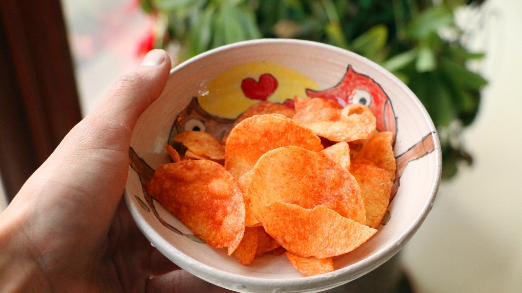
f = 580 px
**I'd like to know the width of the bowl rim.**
0.126 m

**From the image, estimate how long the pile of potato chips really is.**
0.126 m

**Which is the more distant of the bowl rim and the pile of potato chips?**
the pile of potato chips

